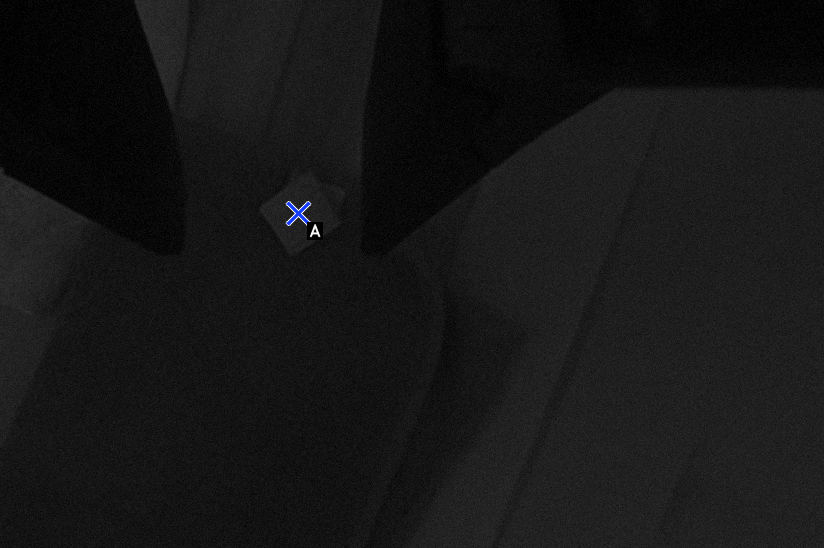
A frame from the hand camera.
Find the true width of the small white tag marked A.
2.6 cm

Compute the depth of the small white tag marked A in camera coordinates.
23.3 cm

